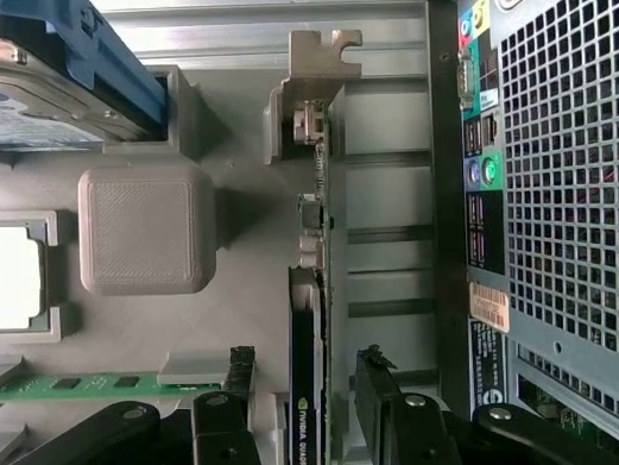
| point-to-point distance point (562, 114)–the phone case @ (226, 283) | no phone case visible |
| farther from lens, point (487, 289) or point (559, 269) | point (487, 289) |
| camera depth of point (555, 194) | 16.7 cm |
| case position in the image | (574, 165) |
